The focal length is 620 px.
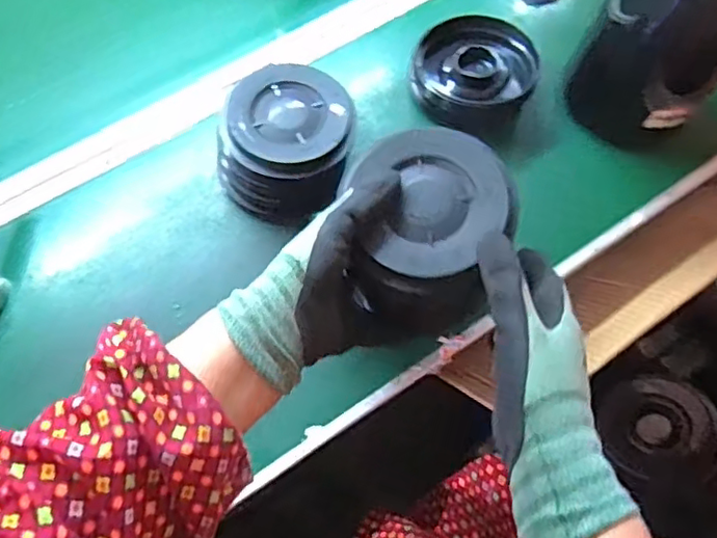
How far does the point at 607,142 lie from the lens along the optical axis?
2.111 feet

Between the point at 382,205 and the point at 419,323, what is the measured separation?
154 mm

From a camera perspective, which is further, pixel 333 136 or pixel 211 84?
pixel 211 84

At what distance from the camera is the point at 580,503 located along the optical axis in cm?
32.9

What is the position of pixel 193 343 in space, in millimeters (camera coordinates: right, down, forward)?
(-98, 42, 367)

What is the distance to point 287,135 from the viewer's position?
541mm

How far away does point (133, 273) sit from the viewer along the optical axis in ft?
1.884

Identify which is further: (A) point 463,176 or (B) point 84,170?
(B) point 84,170

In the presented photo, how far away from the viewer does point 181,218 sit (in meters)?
0.594

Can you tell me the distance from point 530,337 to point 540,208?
0.270 meters

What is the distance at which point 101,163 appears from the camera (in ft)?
2.021

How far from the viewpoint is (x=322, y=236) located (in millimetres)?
399

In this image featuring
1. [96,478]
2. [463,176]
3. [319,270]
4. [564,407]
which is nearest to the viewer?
[96,478]

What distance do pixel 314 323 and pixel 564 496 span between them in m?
0.165

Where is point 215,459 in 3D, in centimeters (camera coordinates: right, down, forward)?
(-7.5, 9.7, 33.1)

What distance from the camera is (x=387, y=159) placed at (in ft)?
1.457

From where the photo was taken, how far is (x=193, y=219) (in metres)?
0.595

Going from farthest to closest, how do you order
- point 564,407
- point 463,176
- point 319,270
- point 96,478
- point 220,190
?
1. point 220,190
2. point 463,176
3. point 319,270
4. point 564,407
5. point 96,478

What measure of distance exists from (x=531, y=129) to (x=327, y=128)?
232mm

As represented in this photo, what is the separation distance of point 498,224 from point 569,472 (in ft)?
0.514

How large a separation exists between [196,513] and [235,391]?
65mm

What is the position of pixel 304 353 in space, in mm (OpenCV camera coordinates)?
(-35, 51, 396)

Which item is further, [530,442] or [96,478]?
[530,442]
